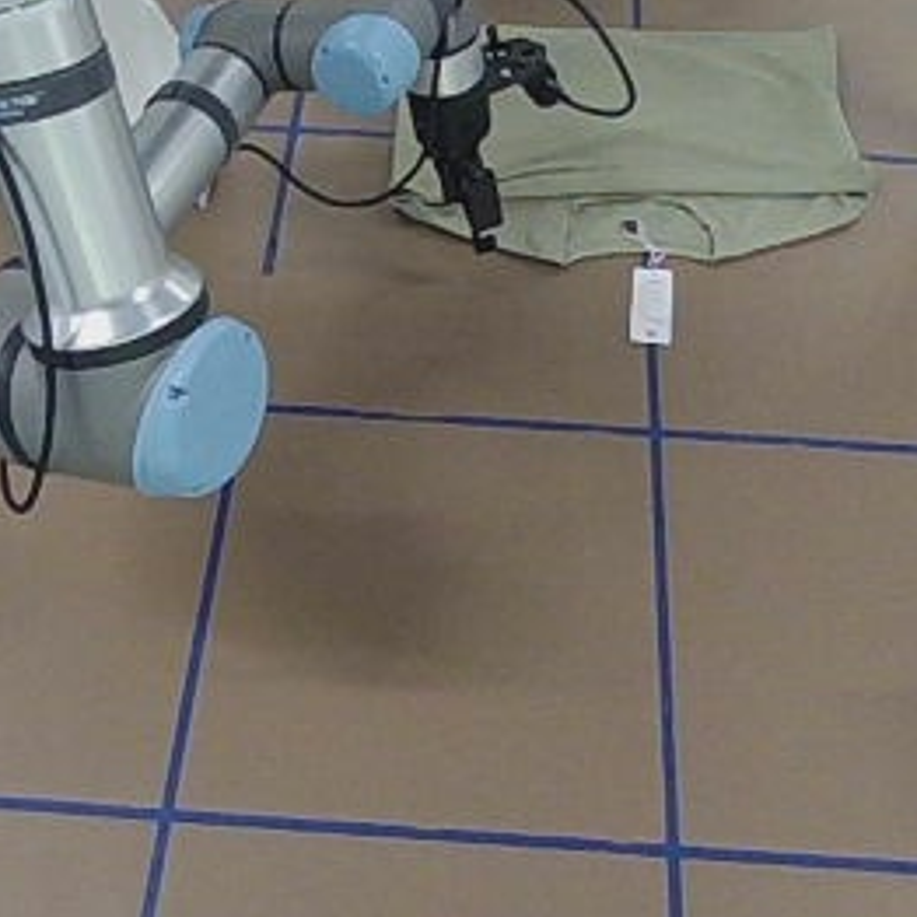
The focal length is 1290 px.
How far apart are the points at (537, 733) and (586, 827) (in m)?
0.085
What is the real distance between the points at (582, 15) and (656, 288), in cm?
46.5
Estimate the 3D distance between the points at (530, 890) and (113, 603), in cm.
42.8
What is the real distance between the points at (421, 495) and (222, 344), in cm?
42.9
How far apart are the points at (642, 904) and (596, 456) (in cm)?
41.5
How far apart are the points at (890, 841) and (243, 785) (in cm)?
51.1
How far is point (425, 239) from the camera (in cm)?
137.8
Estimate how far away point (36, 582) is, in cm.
114.0
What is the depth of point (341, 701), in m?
1.077
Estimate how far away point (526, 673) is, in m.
1.091
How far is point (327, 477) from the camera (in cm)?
120.1
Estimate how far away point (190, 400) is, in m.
0.783
